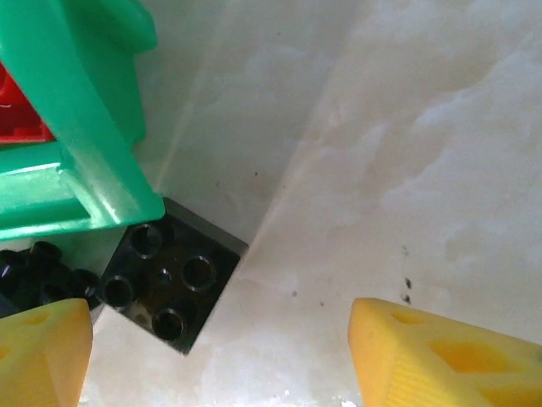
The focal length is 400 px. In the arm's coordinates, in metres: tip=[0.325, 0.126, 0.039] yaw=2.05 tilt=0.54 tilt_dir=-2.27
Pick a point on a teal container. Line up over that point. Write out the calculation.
Teal container: at (82, 108)
Spot straight below the gripper: (242, 287)
Offset right in the image: about -0.019 m
Offset up in the image: about 0.045 m
Image right, in the arm's axes = (cos(yaw), sin(yaw)) = (cos(2.05), sin(2.05)) = (-0.461, 0.887)
Image up, in the arm's axes = (-sin(yaw), cos(yaw)) = (-0.887, -0.461)
Move = offset right * image right + offset up * image up = -0.019 * (-0.461, 0.887) + 0.045 * (-0.887, -0.461) = (-0.031, -0.038) m
Goal = tip + move = (0.325, 0.126) + (-0.031, -0.038) = (0.294, 0.088) m
Length of the move = sqrt((-0.031)^2 + (-0.038)^2) = 0.049 m
Already lined up (within 0.02 m)? 0.049 >= 0.02, so no
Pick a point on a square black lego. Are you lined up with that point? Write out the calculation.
Square black lego: at (168, 280)
Spot straight below the gripper: (242, 287)
Offset right in the image: about -0.017 m
Offset up in the image: about 0.007 m
Image right, in the arm's axes = (cos(yaw), sin(yaw)) = (cos(2.05), sin(2.05)) = (-0.461, 0.887)
Image up, in the arm's axes = (-sin(yaw), cos(yaw)) = (-0.887, -0.461)
Move = offset right * image right + offset up * image up = -0.017 * (-0.461, 0.887) + 0.007 * (-0.887, -0.461) = (0.002, -0.018) m
Goal = tip + move = (0.325, 0.126) + (0.002, -0.018) = (0.327, 0.108) m
Length of the move = sqrt(0.002^2 + (-0.018)^2) = 0.018 m
Lined up (within 0.02 m)? 0.018 < 0.02, so yes
